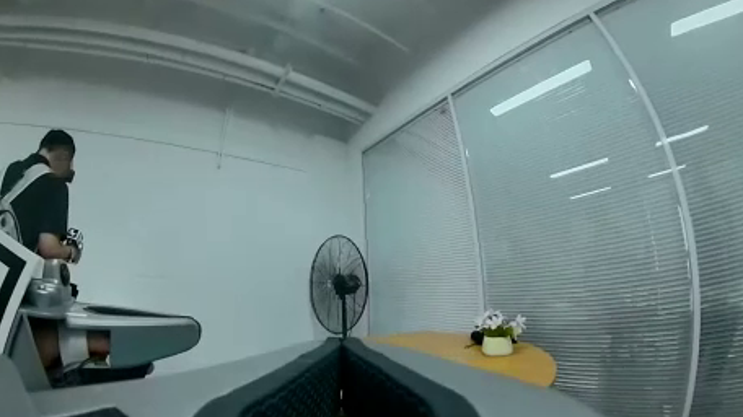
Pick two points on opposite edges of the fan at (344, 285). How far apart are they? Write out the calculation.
True size ≈ 45.5 cm
Endpoints: (310, 285), (367, 285)
Size in the image = 367 - 310 = 57 px
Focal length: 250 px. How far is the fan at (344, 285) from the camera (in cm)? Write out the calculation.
Distance = focal length * true size / size in the image = 250 * 45.5 / 57 = 199.6 cm
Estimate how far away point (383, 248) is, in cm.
209.4
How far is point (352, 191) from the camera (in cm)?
255.7
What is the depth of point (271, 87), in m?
1.99
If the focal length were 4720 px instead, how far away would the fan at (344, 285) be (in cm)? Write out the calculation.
Distance = focal length * true size / size in the image = 4720 * 45.5 / 57 = 3767.7 cm
